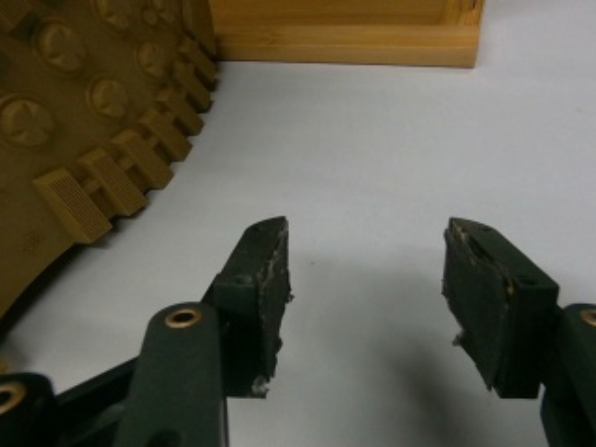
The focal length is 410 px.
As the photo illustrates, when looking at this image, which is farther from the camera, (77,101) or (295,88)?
(295,88)

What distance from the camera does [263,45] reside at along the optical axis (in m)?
0.219

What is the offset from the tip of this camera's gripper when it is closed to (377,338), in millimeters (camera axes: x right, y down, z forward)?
(5, 28, 9)

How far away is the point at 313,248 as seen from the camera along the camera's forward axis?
14.6 cm

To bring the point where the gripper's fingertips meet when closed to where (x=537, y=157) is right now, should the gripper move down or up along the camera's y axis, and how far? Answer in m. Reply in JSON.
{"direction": "up", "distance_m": 0.032}

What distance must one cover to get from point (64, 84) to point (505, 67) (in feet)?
0.588

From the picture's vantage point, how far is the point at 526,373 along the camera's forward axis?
67 millimetres

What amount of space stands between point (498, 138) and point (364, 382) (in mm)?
109

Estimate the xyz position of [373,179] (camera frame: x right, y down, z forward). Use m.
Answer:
(0.030, -0.017, 0.158)

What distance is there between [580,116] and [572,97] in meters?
0.012

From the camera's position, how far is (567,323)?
0.199 feet

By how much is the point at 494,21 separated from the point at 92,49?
0.189m

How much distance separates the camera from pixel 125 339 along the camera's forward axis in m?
0.141

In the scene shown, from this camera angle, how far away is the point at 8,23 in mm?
118

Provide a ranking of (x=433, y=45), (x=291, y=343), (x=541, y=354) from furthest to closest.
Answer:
(x=433, y=45) > (x=291, y=343) > (x=541, y=354)

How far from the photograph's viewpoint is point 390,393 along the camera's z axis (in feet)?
0.362

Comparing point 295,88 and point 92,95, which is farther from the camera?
point 295,88

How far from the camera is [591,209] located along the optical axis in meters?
0.128

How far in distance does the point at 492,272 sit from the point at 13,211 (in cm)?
14.1

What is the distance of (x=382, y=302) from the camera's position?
12.7 centimetres

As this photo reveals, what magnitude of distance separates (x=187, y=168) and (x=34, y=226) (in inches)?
2.53

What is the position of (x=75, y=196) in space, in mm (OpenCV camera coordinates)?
(-77, -9, 147)

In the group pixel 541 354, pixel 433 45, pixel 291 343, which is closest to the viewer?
pixel 541 354

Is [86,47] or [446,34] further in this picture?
[446,34]

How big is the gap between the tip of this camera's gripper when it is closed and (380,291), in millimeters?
25

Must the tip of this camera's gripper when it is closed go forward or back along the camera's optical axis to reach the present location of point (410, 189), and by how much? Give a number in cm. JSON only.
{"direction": "forward", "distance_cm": 4.0}

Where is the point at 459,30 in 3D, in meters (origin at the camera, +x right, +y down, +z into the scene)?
(0.077, -0.092, 0.185)
